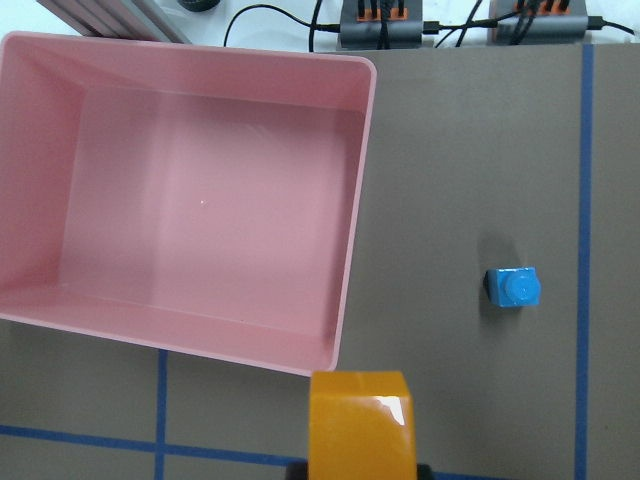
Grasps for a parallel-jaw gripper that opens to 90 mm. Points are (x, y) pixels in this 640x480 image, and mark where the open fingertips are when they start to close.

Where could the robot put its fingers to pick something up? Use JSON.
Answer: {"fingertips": [[480, 288], [544, 283]]}

